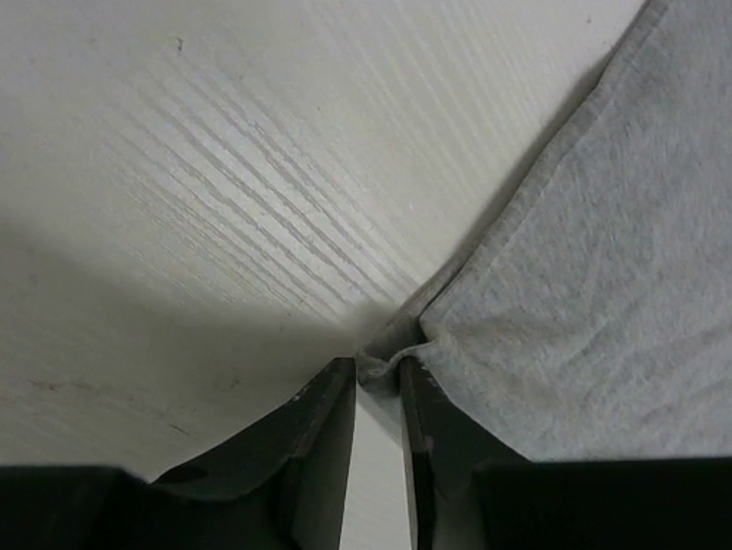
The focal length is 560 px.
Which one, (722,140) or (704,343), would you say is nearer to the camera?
(722,140)

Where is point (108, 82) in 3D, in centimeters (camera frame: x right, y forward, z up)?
(-4.8, 10.7, 3.6)

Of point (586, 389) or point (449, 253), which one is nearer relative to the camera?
point (449, 253)

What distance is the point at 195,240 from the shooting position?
12.3 centimetres

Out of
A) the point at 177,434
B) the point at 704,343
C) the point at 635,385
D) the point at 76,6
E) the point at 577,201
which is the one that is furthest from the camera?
the point at 704,343

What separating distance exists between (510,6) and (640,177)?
0.089m

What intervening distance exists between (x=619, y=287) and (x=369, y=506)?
5.04 inches

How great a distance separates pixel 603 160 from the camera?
191mm

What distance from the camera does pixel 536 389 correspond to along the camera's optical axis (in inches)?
7.93

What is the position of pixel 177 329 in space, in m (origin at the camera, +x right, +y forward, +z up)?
(-0.042, 0.125, -0.012)

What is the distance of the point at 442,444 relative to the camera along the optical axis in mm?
83

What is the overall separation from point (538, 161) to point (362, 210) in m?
0.066

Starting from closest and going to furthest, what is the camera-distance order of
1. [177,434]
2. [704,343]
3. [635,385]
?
[177,434] < [635,385] < [704,343]

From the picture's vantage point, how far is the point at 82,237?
0.111 m

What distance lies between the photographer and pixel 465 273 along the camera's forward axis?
0.546 feet

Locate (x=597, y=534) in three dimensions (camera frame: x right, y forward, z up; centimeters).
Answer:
(1.3, 2.9, -1.4)

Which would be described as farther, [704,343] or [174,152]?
[704,343]

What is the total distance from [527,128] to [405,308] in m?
0.067

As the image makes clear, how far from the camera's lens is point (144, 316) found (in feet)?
0.394

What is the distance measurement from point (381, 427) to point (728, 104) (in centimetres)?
20.4

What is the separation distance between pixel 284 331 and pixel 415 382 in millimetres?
39

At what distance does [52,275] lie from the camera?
4.30 inches

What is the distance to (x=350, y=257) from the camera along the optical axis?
0.146 metres
